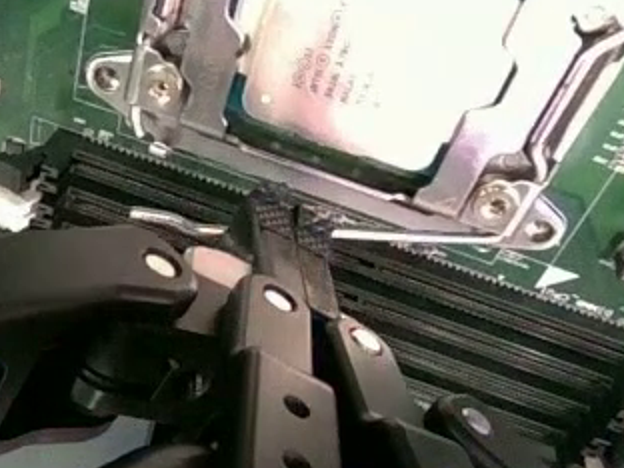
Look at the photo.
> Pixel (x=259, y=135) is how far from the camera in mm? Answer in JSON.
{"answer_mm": 159}
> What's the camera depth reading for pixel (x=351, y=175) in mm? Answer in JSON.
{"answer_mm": 162}
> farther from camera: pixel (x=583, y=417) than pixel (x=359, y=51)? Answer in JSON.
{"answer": true}
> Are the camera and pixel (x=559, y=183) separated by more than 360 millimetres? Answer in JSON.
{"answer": false}
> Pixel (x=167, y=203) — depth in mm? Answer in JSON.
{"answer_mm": 177}
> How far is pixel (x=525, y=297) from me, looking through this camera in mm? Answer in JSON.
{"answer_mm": 179}
